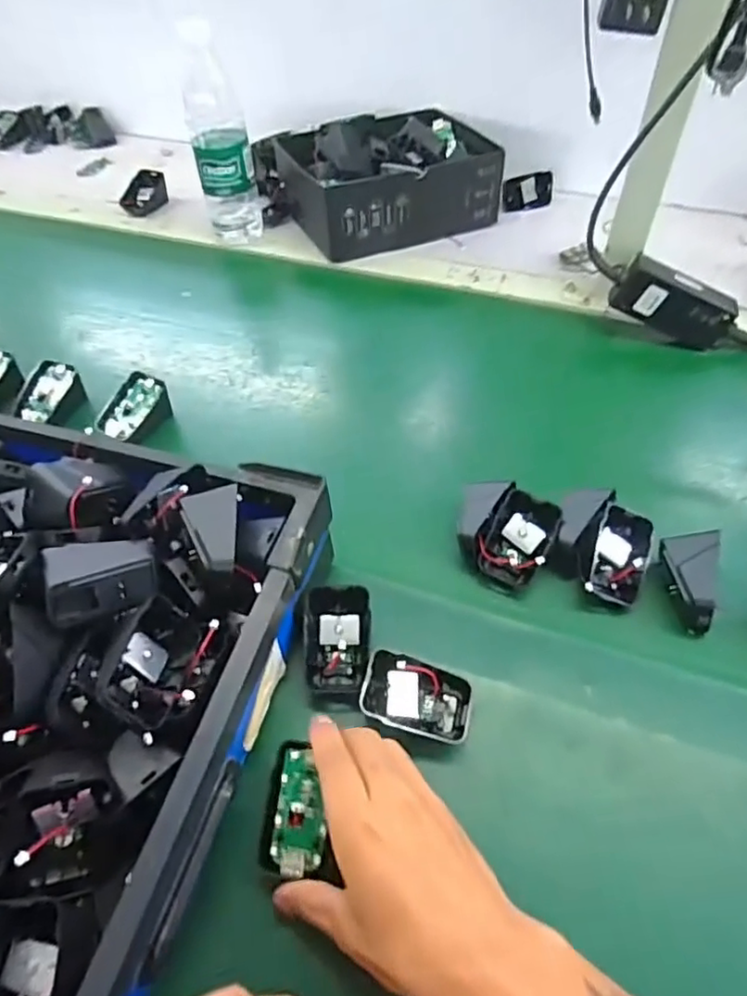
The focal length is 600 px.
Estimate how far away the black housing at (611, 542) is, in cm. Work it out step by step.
Edges: (611, 491), (611, 607)
Real span ≈ 8.8 cm
Apparent span = 607 - 491 = 116 px
Depth = focal length * real span / apparent span = 600 * 8.8 / 116 = 45.5 cm
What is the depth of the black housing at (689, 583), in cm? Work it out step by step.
Edges: (696, 532), (696, 637)
Real span ≈ 7.6 cm
Apparent span = 637 - 532 = 105 px
Depth = focal length * real span / apparent span = 600 * 7.6 / 105 = 43.4 cm
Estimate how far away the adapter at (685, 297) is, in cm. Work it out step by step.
Edges: (619, 279), (746, 344)
Real span ≈ 14.5 cm
Apparent span = sqrt((746 - 619)^2 + (344 - 279)^2) = 143 px
Depth = focal length * real span / apparent span = 600 * 14.5 / 143 = 60.8 cm
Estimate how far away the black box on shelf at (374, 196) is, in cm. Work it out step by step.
Edges: (287, 203), (504, 153)
Real span ≈ 28.7 cm
Apparent span = sqrt((504 - 287)^2 + (203 - 153)^2) = 223 px
Depth = focal length * real span / apparent span = 600 * 28.7 / 223 = 77.2 cm
